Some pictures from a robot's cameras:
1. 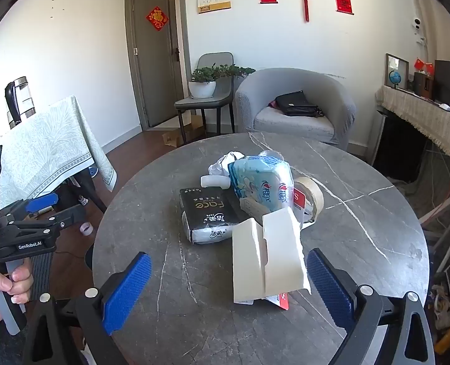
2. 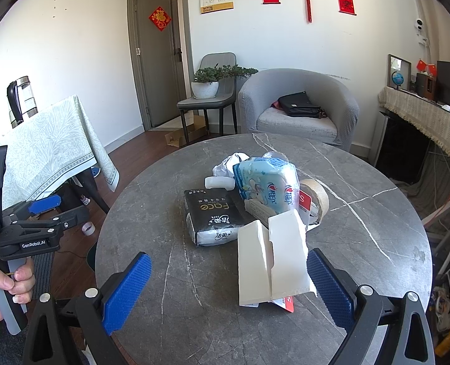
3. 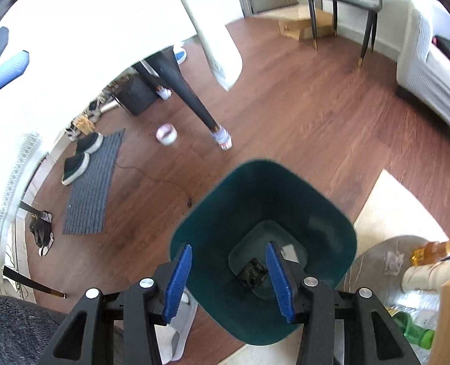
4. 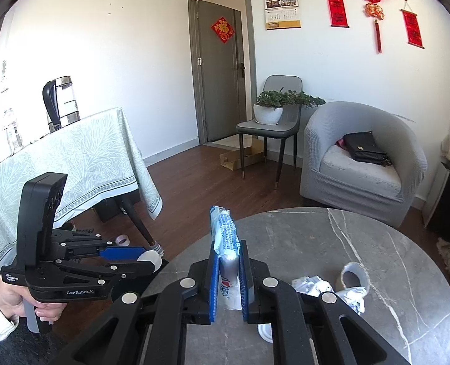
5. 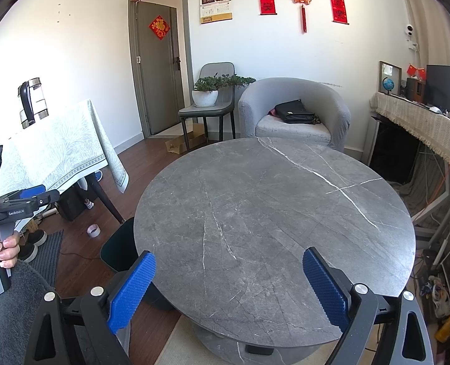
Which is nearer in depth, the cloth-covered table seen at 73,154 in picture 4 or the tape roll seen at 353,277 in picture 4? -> The tape roll
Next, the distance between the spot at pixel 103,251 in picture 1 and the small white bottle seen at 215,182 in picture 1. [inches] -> 6.5 in
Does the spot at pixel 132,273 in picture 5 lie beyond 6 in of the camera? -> No
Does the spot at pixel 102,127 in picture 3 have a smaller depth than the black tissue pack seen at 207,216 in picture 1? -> No
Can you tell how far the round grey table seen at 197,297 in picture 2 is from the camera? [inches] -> 5.6 in
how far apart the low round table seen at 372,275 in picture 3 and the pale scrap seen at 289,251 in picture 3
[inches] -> 8.7 in
